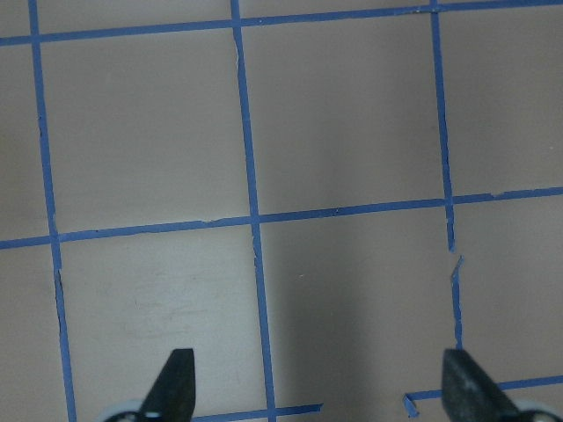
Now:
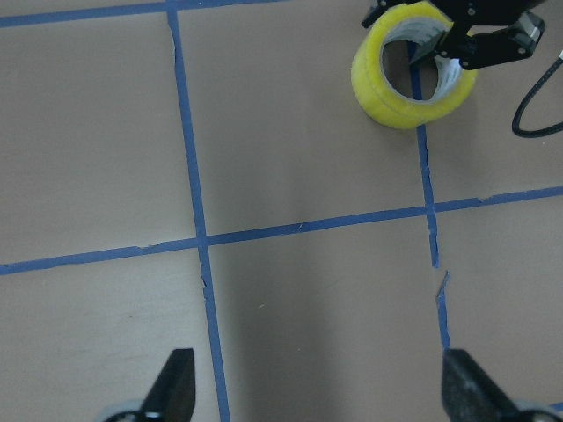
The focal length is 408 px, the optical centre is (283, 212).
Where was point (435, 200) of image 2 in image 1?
[454, 194]
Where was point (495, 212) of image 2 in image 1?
[506, 206]
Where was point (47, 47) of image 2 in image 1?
[136, 55]
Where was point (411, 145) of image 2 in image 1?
[435, 145]
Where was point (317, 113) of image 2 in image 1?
[355, 116]
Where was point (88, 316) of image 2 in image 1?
[160, 276]
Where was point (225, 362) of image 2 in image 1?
[269, 321]
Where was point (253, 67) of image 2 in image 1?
[304, 75]
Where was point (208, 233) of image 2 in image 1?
[260, 212]
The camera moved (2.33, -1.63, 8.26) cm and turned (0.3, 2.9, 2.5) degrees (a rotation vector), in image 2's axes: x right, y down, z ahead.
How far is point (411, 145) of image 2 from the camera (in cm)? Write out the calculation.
Match in image 1: (435, 145)
Lens distortion: small
Corrected for the turn = (435, 145) rotated by (-0.3, -2.9, -2.5) degrees = (409, 142)
Parallax in y = 142 − 145 = -3 px, too small to triangulate
Estimated depth ≈ 43.4 cm
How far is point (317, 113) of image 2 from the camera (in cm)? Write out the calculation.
Match in image 1: (355, 116)
Lens distortion: small
Corrected for the turn = (355, 116) rotated by (-0.3, -2.9, -2.5) degrees = (330, 116)
Parallax in x = 330 − 317 = 13 px
Pixels from centre = 330 − 283 = 47 px
Depth = (focal length × move right − pixels from centre × move ahead) ÷ parallax = (408 × 2.33 − 47 × 8.26) ÷ 13 = (950.64 − 388.22) ÷ 13 = 562.42 ÷ 13 = 43.3 cm
